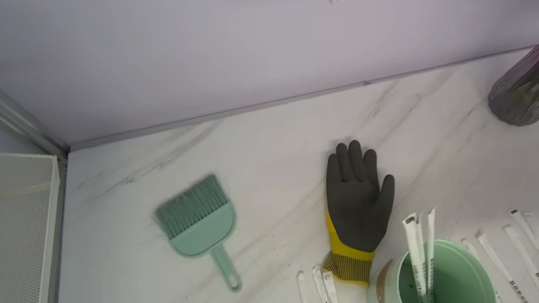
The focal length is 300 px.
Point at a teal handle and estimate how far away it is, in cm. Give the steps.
Pixel: (224, 264)
Edges: (215, 246), (238, 290)
Size in the image = √((238 - 215)² + (290 - 246)²) = 50 px
Physical size ≈ 7.8 cm
Distance = focal length · physical size / size in the image = 300 · 7.8 / 50 = 46.8 cm
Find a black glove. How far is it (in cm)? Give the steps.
Pixel: (359, 203)
Edges: (357, 282), (361, 148)
Size in the image = √((361 - 357)² + (282 - 148)²) = 134 px
Physical size ≈ 22.0 cm
Distance = focal length · physical size / size in the image = 300 · 22.0 / 134 = 49.3 cm
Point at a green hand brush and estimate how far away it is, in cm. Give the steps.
Pixel: (195, 217)
Edges: (181, 192), (241, 288)
Size in the image = √((241 - 181)² + (288 - 192)²) = 113 px
Physical size ≈ 18.9 cm
Distance = focal length · physical size / size in the image = 300 · 18.9 / 113 = 50.2 cm
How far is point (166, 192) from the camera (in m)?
0.54
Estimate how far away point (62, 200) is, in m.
0.54
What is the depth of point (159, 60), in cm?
49.3
